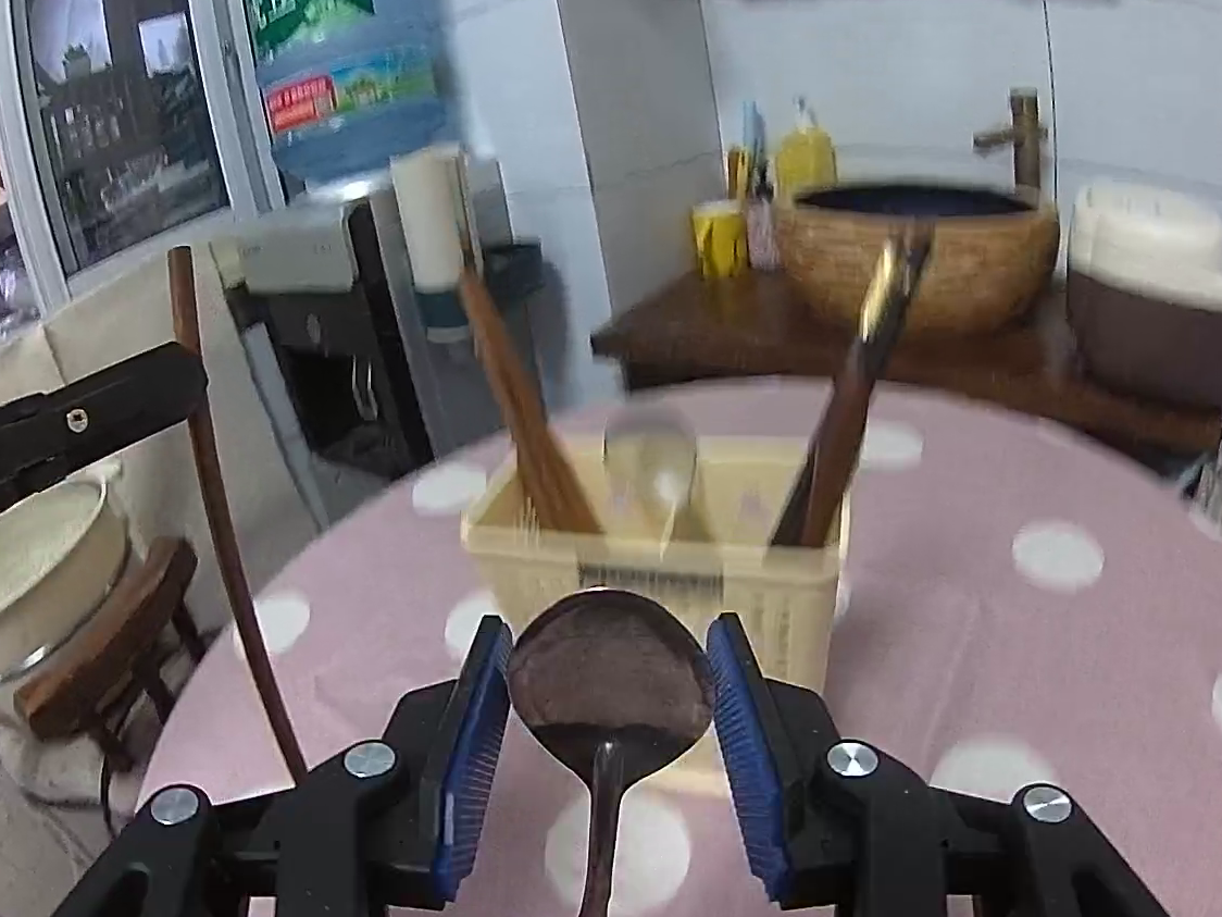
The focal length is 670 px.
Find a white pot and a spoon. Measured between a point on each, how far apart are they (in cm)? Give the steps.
White pot: pixel (54, 584), depth ~ 44.5 cm
Spoon: pixel (652, 446), depth ~ 26.5 cm
Difference across the image ~ 53.4 cm
Depth difference = 44.5 - 26.5 = 18.0 cm
Straight-line distance = sqrt(difference across the image**2 + depth difference**2) = sqrt(53.4**2 + 18.0**2) = 56.4 cm
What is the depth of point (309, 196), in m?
0.847
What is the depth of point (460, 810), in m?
0.076
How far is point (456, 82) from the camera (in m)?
0.859
